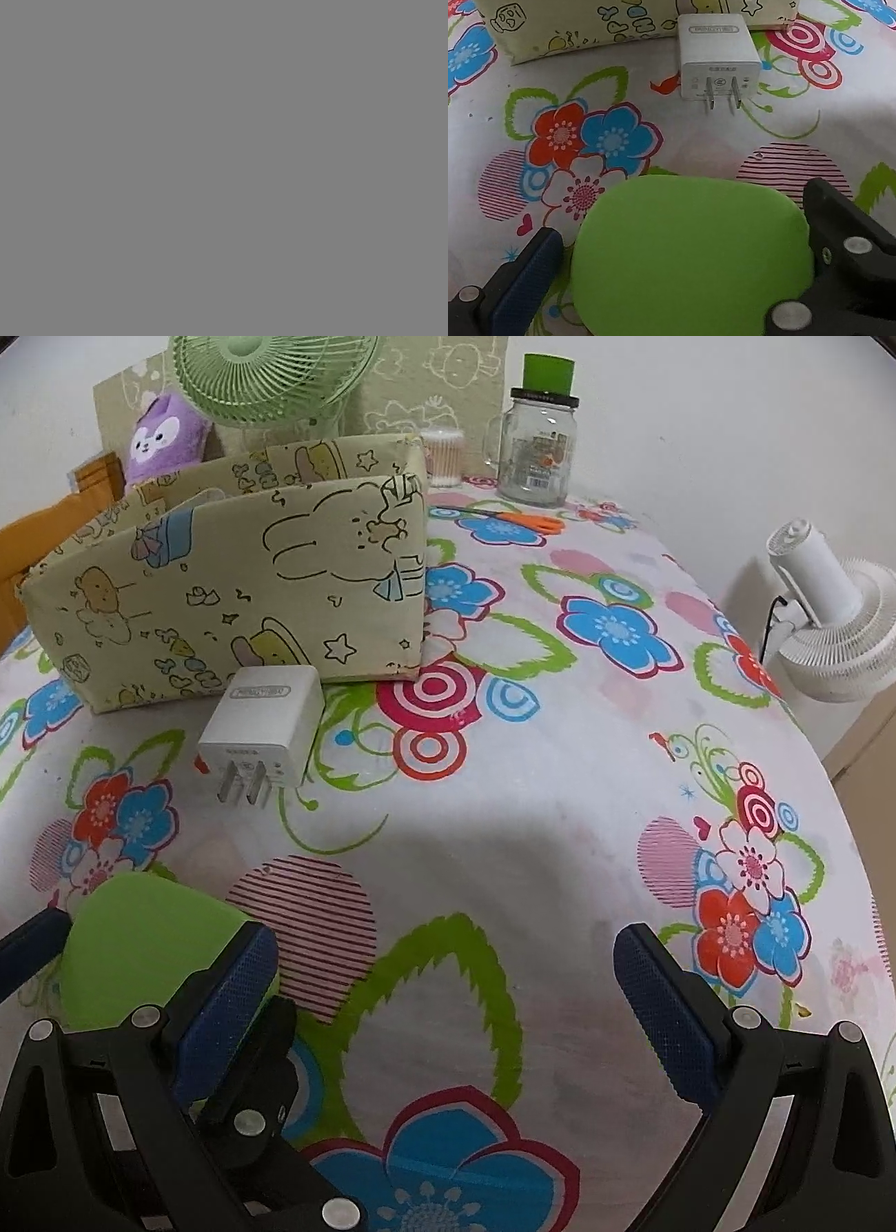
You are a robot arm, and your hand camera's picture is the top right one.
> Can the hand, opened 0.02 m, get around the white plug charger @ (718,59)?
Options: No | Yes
No
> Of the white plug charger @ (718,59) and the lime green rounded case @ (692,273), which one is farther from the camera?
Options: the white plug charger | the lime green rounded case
the white plug charger
